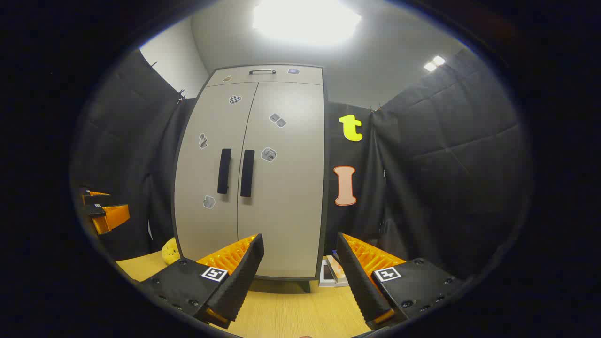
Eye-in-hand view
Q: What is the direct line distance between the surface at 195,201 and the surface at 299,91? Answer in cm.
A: It comes to 55.5 cm.
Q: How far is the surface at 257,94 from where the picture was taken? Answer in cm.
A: It's 46.0 cm away.
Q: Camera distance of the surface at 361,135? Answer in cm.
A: 115.3 cm or so.
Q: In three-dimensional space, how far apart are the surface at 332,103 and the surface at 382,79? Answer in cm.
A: Somewhere around 70.0 cm.
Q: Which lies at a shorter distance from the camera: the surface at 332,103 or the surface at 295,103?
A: The surface at 295,103.
